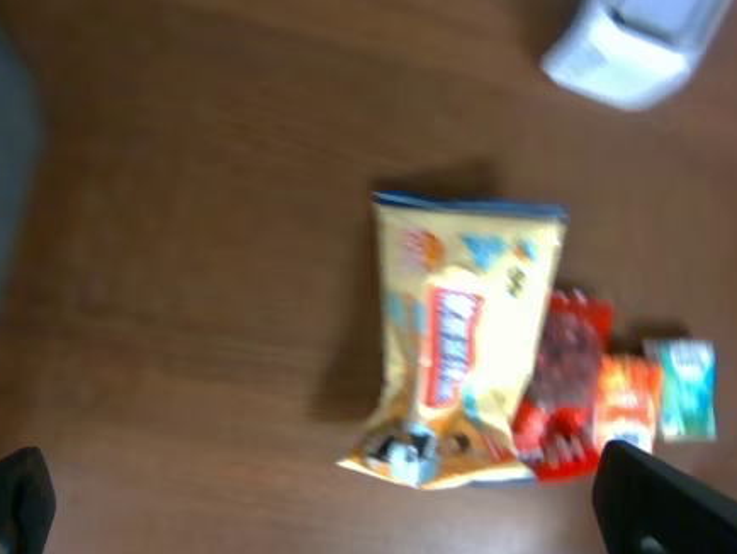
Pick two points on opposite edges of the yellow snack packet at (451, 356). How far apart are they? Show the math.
Actual span ~ 21.1 cm
Edge pixels: (434, 488), (471, 203)
Span in pixels = sqrt((471 - 434)**2 + (488 - 203)**2) = 287 px
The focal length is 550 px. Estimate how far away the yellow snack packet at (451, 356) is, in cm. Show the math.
Depth = focal length * actual span / span in pixels = 550 * 21.1 / 287 = 40.4 cm
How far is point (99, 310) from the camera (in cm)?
40.9
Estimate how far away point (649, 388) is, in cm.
44.0
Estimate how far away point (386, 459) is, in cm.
39.7
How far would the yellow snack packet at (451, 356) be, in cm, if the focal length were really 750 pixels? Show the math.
Depth = focal length * actual span / span in pixels = 750 * 21.1 / 287 = 55.1 cm
